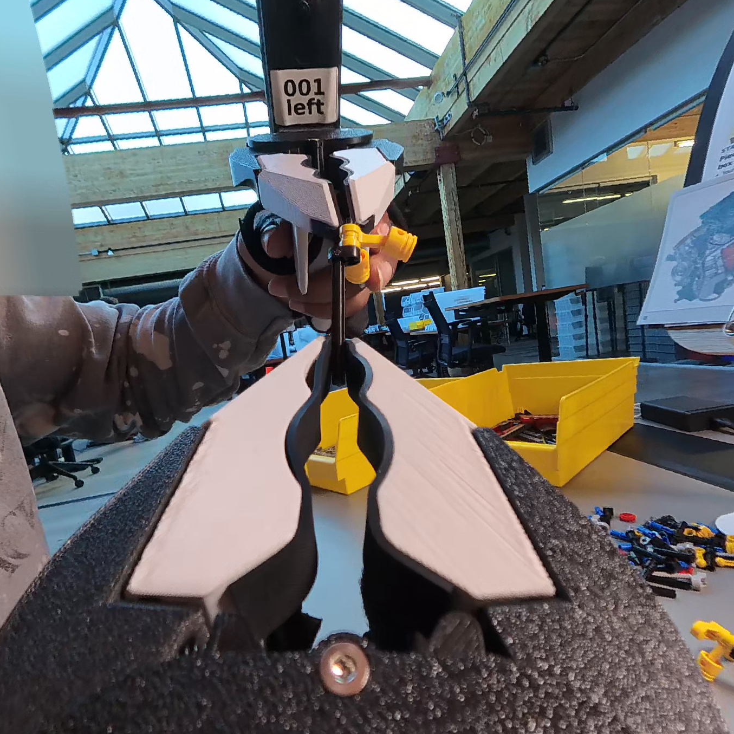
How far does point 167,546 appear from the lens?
0.221ft

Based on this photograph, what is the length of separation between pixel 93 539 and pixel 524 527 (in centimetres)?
7.2

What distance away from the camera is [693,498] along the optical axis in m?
0.421

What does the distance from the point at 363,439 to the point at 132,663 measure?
0.219 ft

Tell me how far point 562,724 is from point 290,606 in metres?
0.044

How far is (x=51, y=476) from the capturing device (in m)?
3.548

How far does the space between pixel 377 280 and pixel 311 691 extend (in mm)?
214

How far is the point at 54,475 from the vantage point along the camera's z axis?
357.2 cm

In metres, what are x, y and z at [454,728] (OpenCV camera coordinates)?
(0.009, 0.039, 0.046)

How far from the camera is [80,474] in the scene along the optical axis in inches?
140.79

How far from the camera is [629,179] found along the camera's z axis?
16.866ft

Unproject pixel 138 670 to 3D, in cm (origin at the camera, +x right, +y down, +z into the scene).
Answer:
(-2.9, 3.8, 5.1)

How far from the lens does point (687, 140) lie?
15.159 ft

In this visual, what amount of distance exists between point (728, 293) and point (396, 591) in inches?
15.95

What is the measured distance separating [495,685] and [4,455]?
1.116ft

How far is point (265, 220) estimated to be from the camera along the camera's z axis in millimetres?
265

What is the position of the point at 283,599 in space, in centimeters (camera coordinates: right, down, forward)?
(-1.4, 3.8, 6.9)

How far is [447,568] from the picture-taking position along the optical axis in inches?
2.63
